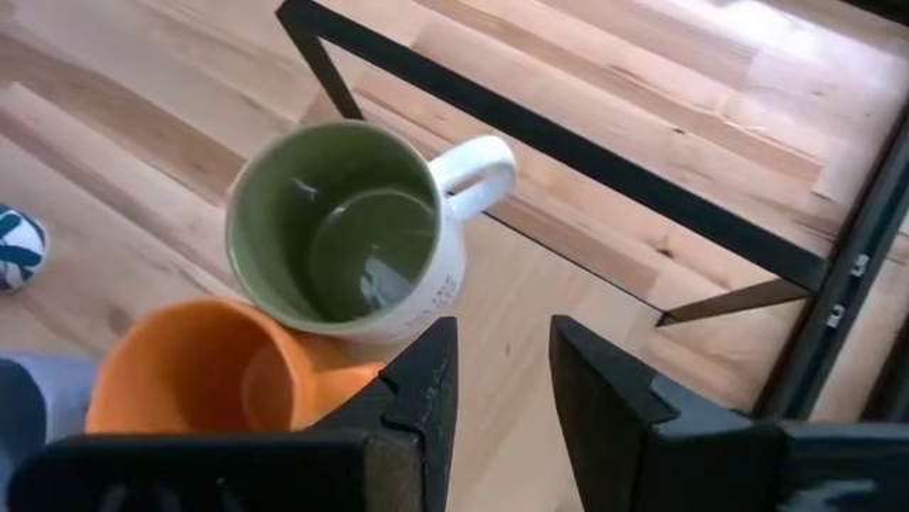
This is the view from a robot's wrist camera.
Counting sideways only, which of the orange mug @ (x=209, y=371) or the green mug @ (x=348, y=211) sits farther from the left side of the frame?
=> the green mug
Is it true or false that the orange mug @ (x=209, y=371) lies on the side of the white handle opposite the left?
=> false
